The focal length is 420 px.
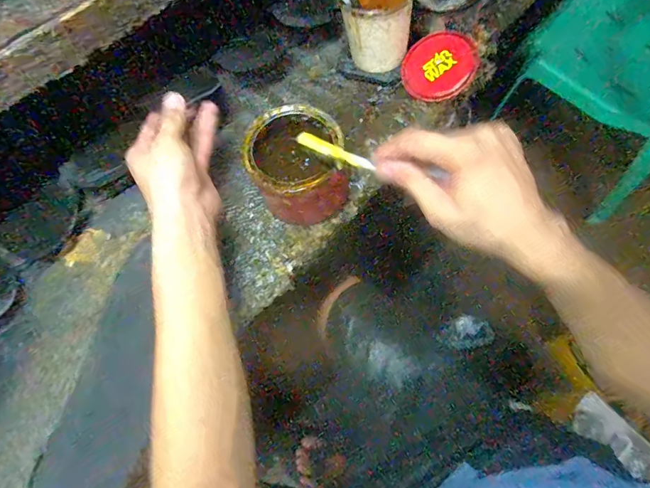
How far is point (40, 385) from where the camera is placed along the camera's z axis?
46.3cm

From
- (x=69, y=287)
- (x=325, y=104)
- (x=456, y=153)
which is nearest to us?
(x=456, y=153)

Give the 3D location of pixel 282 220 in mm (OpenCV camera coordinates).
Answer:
(-48, -28, 498)

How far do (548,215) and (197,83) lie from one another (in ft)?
1.453

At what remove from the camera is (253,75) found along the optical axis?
1.855 feet

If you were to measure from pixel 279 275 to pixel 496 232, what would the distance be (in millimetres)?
260

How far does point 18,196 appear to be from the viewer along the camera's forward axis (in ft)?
1.594

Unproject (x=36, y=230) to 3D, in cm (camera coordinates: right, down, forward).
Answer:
(-32.0, -1.6, 49.4)

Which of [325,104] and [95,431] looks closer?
[95,431]

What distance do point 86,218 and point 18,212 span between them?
0.208ft

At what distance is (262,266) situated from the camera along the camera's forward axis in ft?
1.585

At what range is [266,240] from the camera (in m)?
0.495

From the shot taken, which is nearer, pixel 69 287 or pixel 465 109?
pixel 69 287

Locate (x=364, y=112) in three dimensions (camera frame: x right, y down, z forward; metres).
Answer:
(0.054, -0.176, 0.546)

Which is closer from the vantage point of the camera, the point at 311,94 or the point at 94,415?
the point at 94,415

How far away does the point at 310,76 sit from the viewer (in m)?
0.584

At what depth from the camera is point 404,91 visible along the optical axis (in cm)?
54.1

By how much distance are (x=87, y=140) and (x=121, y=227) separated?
0.352 ft

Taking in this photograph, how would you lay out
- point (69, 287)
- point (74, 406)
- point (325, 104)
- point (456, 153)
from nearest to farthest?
1. point (456, 153)
2. point (74, 406)
3. point (69, 287)
4. point (325, 104)

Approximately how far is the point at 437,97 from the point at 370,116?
91 mm

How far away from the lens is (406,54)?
539 mm

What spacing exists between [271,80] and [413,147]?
0.336m

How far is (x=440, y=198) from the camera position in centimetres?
30.6
